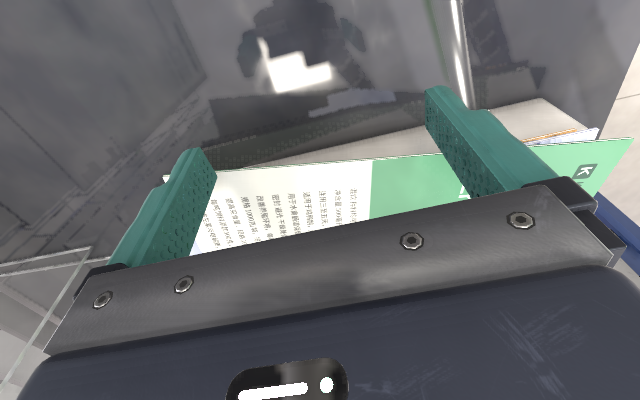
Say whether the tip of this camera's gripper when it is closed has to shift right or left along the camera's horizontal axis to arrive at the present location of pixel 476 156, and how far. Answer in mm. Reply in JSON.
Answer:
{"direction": "right", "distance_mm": 54}

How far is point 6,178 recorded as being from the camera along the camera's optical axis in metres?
0.25

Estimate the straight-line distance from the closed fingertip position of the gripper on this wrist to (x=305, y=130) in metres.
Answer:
0.09

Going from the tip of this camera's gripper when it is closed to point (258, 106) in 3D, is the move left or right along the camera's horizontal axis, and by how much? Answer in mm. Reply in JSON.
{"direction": "left", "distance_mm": 41}

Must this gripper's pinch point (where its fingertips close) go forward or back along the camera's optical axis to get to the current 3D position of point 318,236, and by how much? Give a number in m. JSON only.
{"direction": "back", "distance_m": 0.082}

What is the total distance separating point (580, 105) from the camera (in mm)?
230

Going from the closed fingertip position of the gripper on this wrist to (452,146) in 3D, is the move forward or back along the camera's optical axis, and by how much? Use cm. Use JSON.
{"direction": "back", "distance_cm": 3.4}

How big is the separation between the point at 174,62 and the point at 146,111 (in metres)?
0.05

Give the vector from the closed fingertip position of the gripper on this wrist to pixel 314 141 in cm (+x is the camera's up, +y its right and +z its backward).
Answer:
(1.6, 0.0, -9.2)

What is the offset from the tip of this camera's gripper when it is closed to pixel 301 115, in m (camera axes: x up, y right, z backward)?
(0.032, -0.010, -0.076)

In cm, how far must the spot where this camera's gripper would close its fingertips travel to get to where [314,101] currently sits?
8.1

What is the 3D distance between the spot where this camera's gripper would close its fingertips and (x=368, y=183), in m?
0.06

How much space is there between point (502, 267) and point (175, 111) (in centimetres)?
23.1

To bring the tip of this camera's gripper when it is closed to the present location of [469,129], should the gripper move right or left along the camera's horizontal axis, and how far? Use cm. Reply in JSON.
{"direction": "right", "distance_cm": 5.6}

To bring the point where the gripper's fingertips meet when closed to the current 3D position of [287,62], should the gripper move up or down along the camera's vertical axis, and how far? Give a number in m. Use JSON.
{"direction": "up", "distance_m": 0.061}

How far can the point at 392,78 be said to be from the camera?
0.21 m

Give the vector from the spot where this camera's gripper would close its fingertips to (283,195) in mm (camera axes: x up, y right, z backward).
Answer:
(-29, -20, -49)

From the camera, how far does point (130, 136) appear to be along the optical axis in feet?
0.76

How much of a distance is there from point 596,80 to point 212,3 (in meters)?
0.27

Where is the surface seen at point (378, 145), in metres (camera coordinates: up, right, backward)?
(0.042, 0.045, -0.229)
